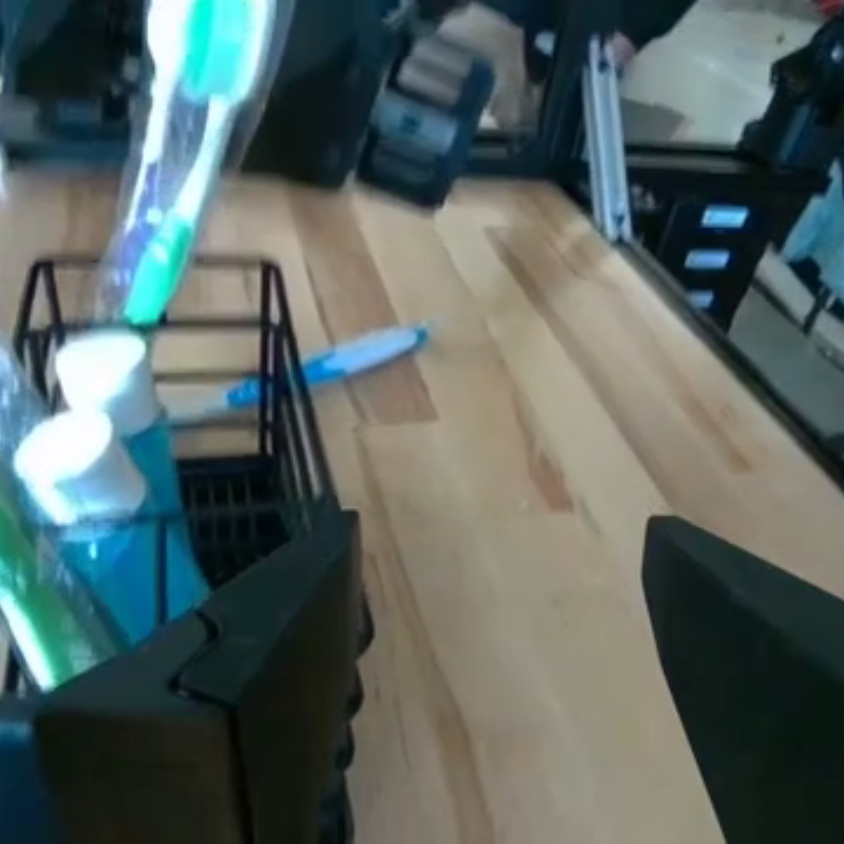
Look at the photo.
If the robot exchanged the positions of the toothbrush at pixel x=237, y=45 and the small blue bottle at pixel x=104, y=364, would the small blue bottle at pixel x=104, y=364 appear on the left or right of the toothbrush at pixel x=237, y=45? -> right
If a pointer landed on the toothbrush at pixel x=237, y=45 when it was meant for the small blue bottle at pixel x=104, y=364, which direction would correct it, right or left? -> left
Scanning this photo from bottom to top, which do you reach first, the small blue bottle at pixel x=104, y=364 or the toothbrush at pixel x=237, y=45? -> the small blue bottle
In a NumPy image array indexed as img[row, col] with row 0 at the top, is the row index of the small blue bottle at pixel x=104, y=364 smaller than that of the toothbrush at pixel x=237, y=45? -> no
